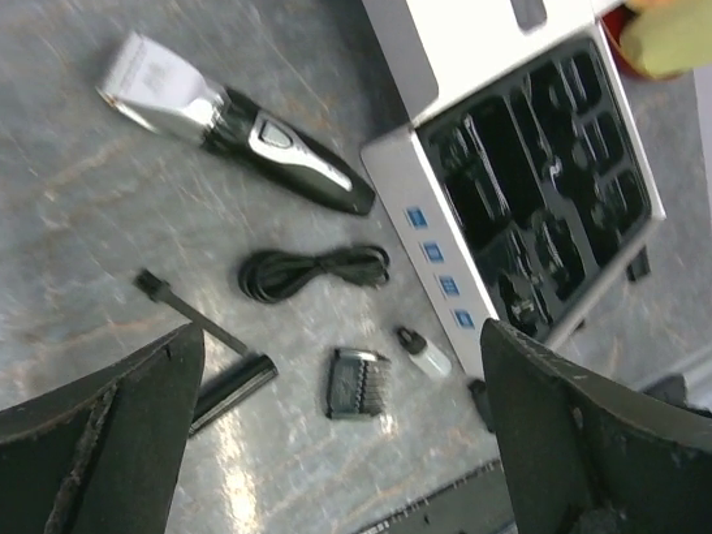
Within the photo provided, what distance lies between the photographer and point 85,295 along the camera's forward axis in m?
0.276

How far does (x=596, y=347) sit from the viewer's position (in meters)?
0.548

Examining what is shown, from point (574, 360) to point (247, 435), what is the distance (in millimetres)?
354

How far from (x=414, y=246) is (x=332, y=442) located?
0.509 ft

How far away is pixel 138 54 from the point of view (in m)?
0.271

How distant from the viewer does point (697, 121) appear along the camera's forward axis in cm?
70.5

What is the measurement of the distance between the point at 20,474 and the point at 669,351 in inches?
28.44

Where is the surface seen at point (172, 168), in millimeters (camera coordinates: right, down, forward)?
(-111, -59, 305)

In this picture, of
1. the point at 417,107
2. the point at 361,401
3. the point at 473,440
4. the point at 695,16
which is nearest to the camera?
the point at 417,107

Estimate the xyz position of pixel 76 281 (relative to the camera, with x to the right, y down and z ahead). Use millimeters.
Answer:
(-153, 8, 274)

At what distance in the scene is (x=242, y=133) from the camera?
0.290 meters

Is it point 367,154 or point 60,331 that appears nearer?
point 60,331

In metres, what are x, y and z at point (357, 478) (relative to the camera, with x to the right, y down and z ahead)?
(0.001, 0.154, 0.371)

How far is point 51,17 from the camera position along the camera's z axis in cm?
27.2

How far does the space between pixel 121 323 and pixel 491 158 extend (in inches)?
11.11

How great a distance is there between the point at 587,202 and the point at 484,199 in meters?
0.136

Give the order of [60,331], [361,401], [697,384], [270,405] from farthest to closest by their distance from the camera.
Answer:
1. [697,384]
2. [361,401]
3. [270,405]
4. [60,331]

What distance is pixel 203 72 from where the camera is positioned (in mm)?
318

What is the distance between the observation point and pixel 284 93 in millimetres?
350

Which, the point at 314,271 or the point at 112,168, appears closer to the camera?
the point at 112,168

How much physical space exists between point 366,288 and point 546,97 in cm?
23.1

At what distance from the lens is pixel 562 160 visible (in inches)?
17.51

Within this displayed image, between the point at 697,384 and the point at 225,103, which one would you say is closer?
the point at 225,103
